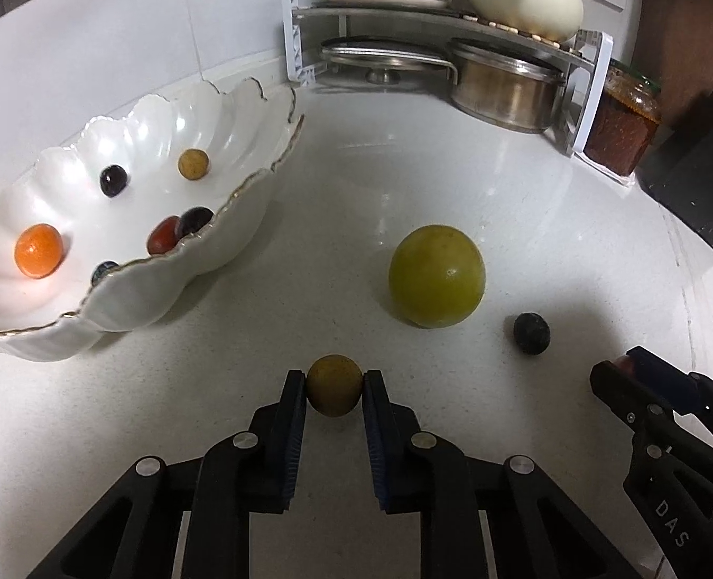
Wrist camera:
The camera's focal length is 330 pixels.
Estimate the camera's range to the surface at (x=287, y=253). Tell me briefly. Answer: The surface at (x=287, y=253) sits about 19.1 cm away.
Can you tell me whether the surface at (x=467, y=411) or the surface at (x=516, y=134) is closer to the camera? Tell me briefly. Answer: The surface at (x=467, y=411) is the nearer one.
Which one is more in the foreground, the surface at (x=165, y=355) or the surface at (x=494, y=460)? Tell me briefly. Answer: The surface at (x=494, y=460) is nearer the lens.
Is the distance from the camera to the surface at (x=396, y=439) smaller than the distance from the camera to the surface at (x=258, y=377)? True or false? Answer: True.
